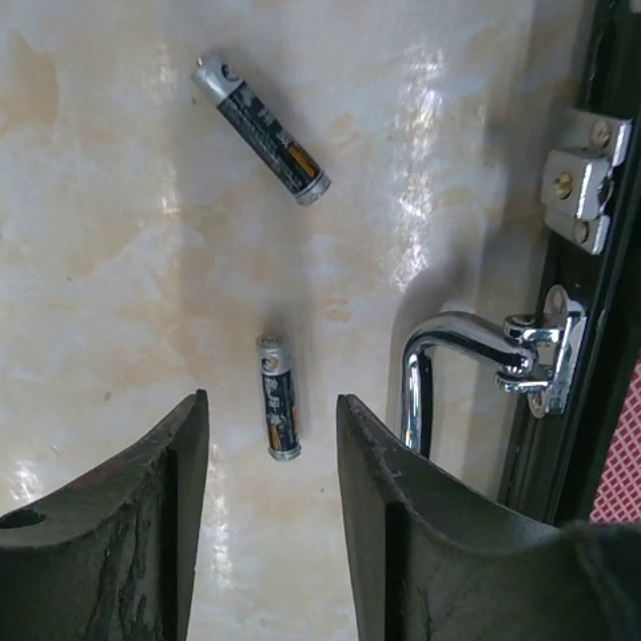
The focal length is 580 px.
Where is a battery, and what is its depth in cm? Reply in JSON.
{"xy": [242, 107], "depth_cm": 13.7}
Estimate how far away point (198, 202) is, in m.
0.155
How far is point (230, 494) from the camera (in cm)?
20.3
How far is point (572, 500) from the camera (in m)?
0.155
